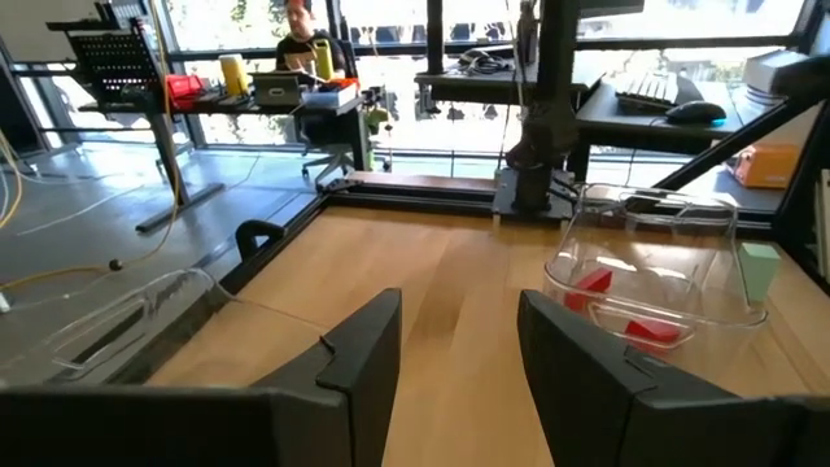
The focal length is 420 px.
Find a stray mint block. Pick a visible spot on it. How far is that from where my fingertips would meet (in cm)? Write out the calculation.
Where the fingertips would meet: pixel (457, 310), depth ≈ 11.0 cm
Stray mint block: pixel (761, 271), depth ≈ 48.4 cm
Forward = object depth − fingertip depth = 48.4 − 11.0 = 37.4 cm
Right of the fingertips ≈ 39.0 cm
Down from the fingertips ≈ 2.1 cm
Total distance = √(forward² + right² + down²) = √(37.4² + 39.0² + 2.1²) = 54.1 cm
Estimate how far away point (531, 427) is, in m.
0.369
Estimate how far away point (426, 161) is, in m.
3.294
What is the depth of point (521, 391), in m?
0.404
